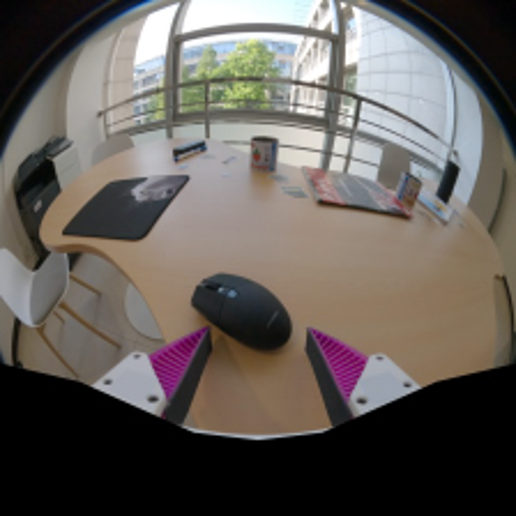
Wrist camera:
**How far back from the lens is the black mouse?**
18.4 cm

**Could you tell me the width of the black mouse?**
5.7 cm

